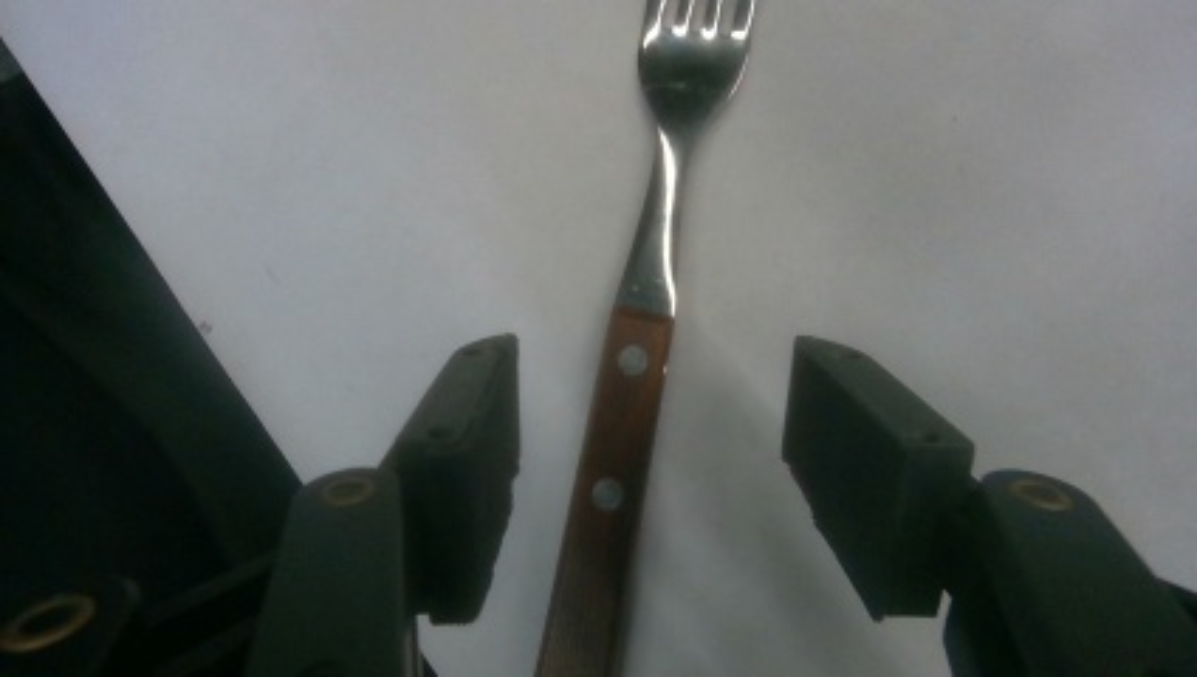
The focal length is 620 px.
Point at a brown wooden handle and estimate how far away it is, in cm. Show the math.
Location: (580, 644)
Edges: (575, 491), (639, 503)
Span in pixels = sqrt((639 - 575)^2 + (503 - 491)^2) = 65 px
True span ≈ 1.3 cm
Depth = focal length * true span / span in pixels = 620 * 1.3 / 65 = 12.4 cm
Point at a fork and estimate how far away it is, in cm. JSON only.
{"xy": [695, 35], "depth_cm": 13.8}
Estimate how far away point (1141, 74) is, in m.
0.13
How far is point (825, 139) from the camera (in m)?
0.13
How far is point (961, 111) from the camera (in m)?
0.13
